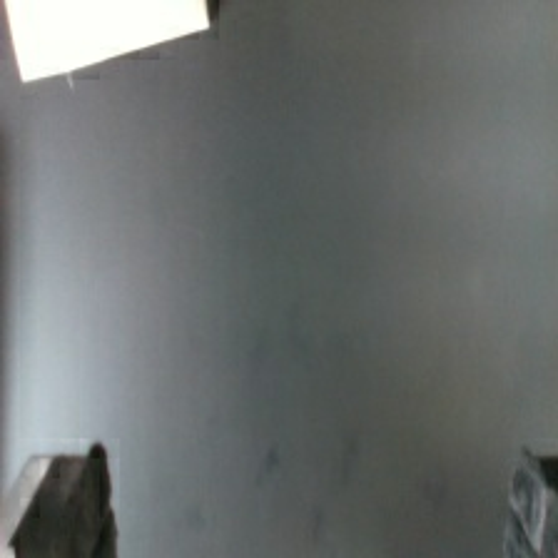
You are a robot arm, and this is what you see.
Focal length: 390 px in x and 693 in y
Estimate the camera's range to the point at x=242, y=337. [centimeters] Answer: approx. 18.0 centimeters
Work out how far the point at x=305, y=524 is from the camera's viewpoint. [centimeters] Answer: approx. 19.8 centimeters
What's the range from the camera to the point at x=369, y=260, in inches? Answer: approx. 6.8 inches
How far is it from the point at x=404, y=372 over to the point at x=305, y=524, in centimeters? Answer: approx. 6.6 centimeters
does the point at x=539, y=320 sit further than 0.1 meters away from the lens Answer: yes
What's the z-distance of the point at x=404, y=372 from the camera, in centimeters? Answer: approx. 18.3 centimeters
